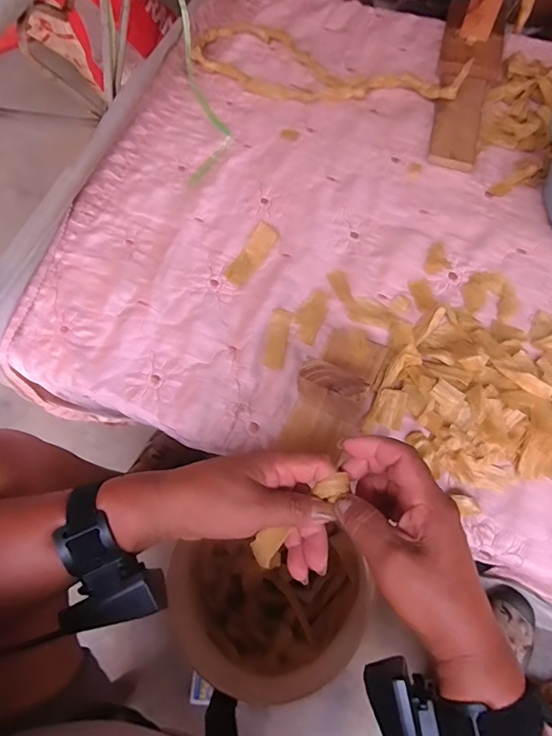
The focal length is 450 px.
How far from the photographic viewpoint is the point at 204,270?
0.57m

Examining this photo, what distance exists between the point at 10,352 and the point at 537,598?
85.4 cm

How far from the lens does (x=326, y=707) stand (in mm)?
689

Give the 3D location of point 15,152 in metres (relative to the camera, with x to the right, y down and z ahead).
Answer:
(-0.739, -0.613, 1.273)

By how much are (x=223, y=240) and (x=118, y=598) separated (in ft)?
1.41

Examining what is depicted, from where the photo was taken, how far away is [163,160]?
0.64m

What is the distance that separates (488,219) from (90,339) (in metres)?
0.53

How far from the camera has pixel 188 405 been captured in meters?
0.50

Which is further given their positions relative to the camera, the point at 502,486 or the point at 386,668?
the point at 502,486

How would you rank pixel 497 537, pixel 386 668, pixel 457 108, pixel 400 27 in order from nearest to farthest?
pixel 386 668 < pixel 497 537 < pixel 457 108 < pixel 400 27

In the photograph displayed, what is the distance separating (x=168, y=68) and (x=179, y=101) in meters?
0.07

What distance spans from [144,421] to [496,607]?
0.62 metres

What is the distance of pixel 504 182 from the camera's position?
60.3 cm

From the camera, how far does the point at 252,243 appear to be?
0.57m

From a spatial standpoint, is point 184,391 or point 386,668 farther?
point 184,391

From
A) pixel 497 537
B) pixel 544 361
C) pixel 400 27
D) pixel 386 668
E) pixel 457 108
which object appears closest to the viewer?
pixel 386 668

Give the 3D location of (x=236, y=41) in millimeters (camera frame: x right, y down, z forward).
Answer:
(-64, -522, 718)

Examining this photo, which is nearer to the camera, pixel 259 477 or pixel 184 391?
pixel 259 477

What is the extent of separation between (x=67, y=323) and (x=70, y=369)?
63mm

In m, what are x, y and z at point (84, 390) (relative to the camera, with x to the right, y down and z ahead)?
(-0.221, 0.026, 0.518)

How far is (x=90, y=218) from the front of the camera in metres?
0.60

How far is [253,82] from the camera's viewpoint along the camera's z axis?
2.181ft

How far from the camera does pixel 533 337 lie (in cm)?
52.0
